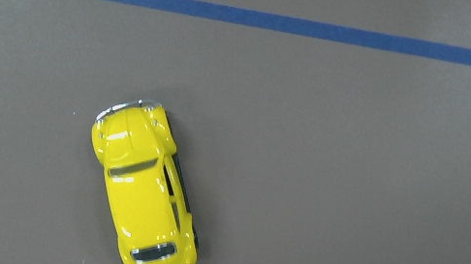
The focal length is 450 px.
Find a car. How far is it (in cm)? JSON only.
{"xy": [134, 144], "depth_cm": 26.3}
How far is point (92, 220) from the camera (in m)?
0.292
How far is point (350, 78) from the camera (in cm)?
28.5
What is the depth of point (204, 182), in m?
0.290
